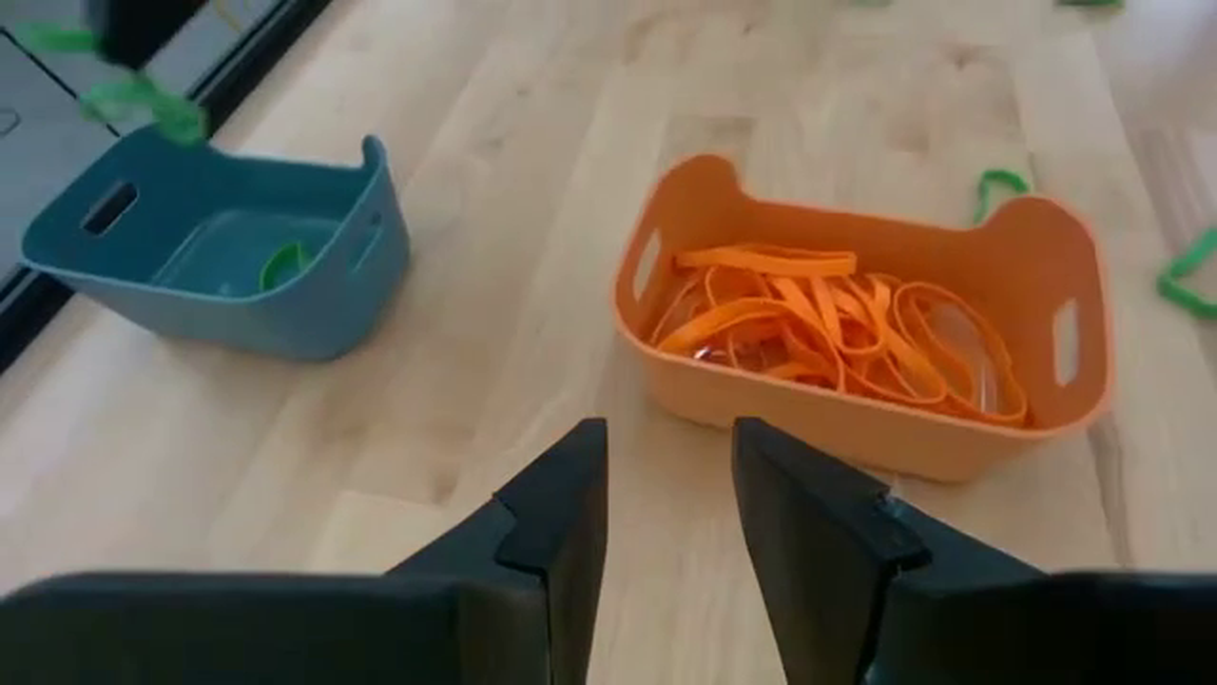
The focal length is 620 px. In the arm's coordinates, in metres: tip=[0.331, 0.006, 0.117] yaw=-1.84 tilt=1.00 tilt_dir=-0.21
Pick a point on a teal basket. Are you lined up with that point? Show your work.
Teal basket: at (172, 229)
Where the gripper would land if it went straight down: (676, 623)
Gap right in the image ≈ -0.256 m
Gap up in the image ≈ 0.195 m
Image right, in the arm's axes = (cos(yaw), sin(yaw)) = (cos(-1.84), sin(-1.84)) = (-0.266, -0.964)
Image up, in the arm's axes = (-sin(yaw), cos(yaw)) = (0.964, -0.266)
Move = gap right × image right + gap up × image up = -0.256 × (-0.266, -0.964) + 0.195 × (0.964, -0.266) = (0.256, 0.195) m
New position = tip + move = (0.331, 0.006) + (0.256, 0.195) = (0.587, 0.201) m
Distance to move = √(0.256² + 0.195²) = 0.322 m
Lined up (within 0.02 m)? 0.322 ≥ 0.02, so no
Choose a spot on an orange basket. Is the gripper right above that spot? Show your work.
Orange basket: at (1016, 265)
Where the gripper would land if it went straight down: (676, 623)
Gap right in the image ≈ 0.133 m
Gap up in the image ≈ 0.111 m
Image right, in the arm's axes = (cos(yaw), sin(yaw)) = (cos(-1.84), sin(-1.84)) = (-0.266, -0.964)
Image up, in the arm's axes = (-sin(yaw), cos(yaw)) = (0.964, -0.266)
Move = gap right × image right + gap up × image up = 0.133 × (-0.266, -0.964) + 0.111 × (0.964, -0.266) = (0.072, -0.158) m
New position = tip + move = (0.331, 0.006) + (0.072, -0.158) = (0.403, -0.152) m
Distance to move = √(0.072² + (-0.158)²) = 0.174 m
Lined up (within 0.02 m)? 0.174 ≥ 0.02, so no
